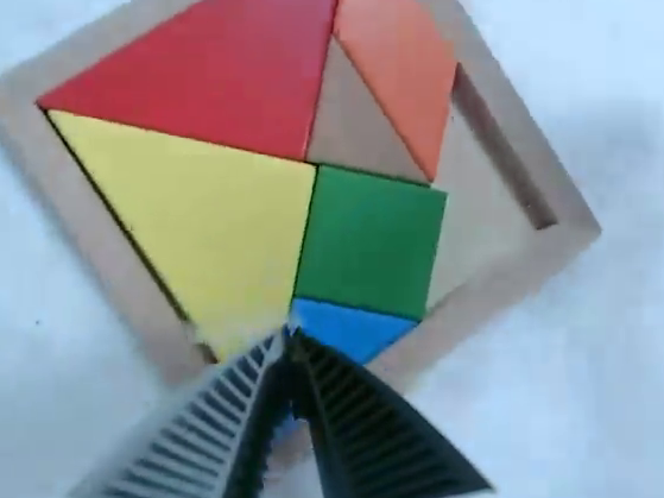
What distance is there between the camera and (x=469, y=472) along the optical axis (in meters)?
0.090

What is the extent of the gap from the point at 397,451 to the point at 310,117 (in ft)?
0.263

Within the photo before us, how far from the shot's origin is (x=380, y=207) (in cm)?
13.5

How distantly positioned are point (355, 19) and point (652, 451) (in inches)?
5.64

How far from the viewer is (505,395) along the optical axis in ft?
0.488

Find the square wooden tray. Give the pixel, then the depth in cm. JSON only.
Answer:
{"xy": [99, 232], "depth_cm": 12.7}

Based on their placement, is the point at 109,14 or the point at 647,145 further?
the point at 647,145

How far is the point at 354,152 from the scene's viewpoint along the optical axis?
13.7 centimetres

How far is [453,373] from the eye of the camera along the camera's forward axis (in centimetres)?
14.6

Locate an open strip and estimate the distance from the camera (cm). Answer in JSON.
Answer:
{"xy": [481, 219], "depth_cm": 14.5}

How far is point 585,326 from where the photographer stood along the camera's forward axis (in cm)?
15.2

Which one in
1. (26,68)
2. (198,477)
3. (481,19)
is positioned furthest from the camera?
(481,19)

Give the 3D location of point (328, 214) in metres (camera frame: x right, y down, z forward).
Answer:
(-0.001, -0.008, 0.133)

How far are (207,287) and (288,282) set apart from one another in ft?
0.064

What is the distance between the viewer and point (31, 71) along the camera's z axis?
125 mm

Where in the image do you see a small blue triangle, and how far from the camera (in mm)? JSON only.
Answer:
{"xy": [351, 325], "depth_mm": 135}

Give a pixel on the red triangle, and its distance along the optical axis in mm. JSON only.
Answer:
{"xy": [227, 64], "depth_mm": 131}

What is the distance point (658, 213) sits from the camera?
15.2 centimetres

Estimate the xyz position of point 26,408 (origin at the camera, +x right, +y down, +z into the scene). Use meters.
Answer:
(-0.075, 0.039, 0.130)

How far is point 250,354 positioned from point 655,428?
11.8 cm

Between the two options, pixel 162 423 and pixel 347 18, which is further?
pixel 347 18
